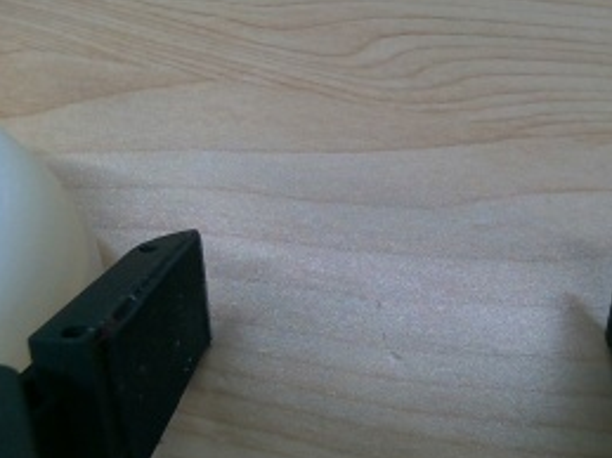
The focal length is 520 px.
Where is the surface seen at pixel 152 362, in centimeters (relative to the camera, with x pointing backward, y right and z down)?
(-7.3, -2.1, 1.8)

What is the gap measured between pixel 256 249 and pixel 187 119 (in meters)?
0.041

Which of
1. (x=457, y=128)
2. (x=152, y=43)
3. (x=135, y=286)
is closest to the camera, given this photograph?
(x=135, y=286)

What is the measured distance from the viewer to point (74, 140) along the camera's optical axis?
131 mm

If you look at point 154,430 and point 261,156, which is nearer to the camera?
point 154,430

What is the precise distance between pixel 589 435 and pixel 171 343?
2.92 inches

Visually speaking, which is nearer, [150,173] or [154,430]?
[154,430]

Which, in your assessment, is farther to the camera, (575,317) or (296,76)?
(296,76)

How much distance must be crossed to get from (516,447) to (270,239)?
0.208 ft

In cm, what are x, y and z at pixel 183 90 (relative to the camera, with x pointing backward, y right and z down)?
(-13.6, -3.1, -3.5)

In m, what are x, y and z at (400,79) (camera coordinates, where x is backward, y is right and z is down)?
(-0.131, 0.025, -0.039)

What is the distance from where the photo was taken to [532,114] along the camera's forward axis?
4.81 inches

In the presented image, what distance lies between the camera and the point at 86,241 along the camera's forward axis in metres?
0.088

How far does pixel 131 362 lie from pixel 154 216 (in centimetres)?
5.6

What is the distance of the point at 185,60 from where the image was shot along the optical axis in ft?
0.464

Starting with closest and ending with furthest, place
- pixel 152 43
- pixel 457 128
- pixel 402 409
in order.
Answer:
pixel 402 409
pixel 457 128
pixel 152 43

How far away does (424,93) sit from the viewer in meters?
0.128

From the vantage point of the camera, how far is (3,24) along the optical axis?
6.09 inches

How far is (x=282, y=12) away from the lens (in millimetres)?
147

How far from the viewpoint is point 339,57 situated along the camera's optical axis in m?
0.137

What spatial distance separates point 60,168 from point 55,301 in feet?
0.178

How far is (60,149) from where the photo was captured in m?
0.130

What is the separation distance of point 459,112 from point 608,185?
3.9 cm
